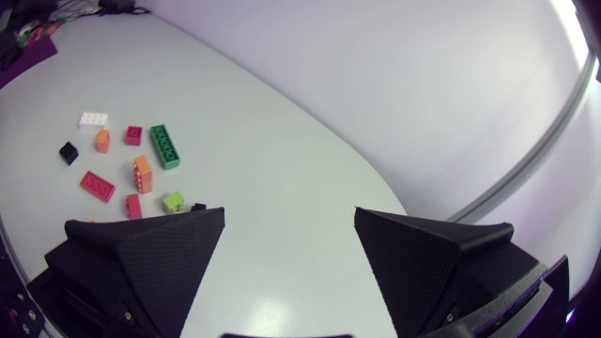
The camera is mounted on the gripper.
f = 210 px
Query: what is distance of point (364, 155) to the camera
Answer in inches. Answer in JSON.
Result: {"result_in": 31.6}
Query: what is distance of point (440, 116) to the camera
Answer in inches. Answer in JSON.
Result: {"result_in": 24.1}
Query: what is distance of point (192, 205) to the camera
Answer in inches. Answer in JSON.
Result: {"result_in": 13.1}
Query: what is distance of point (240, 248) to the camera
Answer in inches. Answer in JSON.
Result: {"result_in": 13.0}
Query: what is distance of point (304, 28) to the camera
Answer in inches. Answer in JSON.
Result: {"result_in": 23.9}
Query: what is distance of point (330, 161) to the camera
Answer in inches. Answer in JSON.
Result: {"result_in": 25.1}
